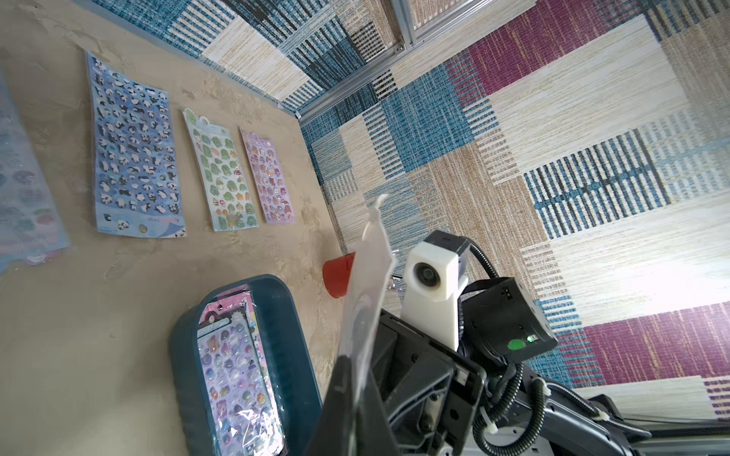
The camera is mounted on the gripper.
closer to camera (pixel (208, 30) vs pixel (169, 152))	pixel (169, 152)
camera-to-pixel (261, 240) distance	47 centimeters
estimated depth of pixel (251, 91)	62 centimeters
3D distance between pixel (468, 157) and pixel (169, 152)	63 centimeters
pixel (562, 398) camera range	31 centimeters
